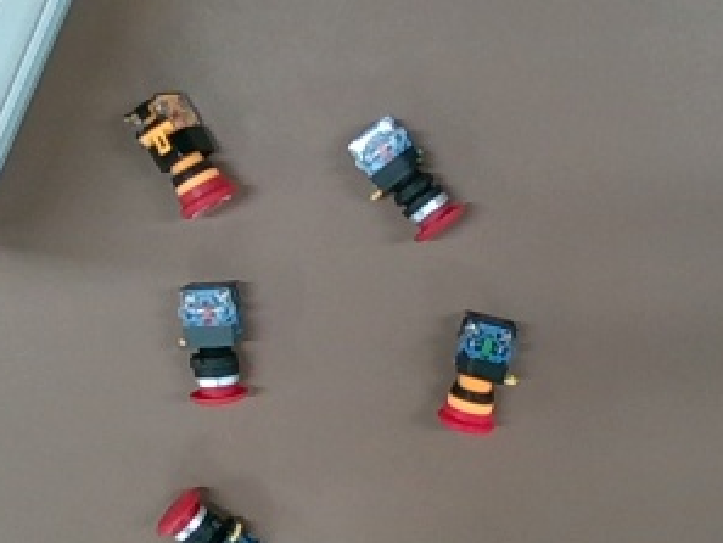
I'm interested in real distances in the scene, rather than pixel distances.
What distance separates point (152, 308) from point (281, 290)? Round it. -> 3 inches
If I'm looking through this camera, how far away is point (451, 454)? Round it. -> 26 inches
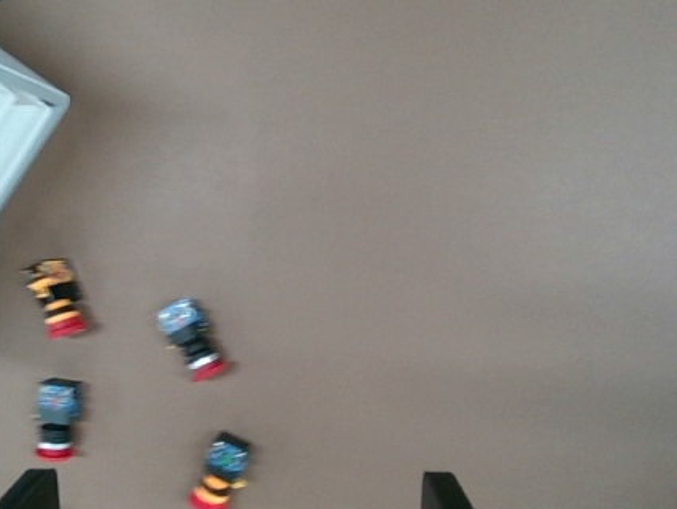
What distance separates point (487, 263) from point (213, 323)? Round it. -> 11 inches
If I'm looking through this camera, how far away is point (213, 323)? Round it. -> 24 inches
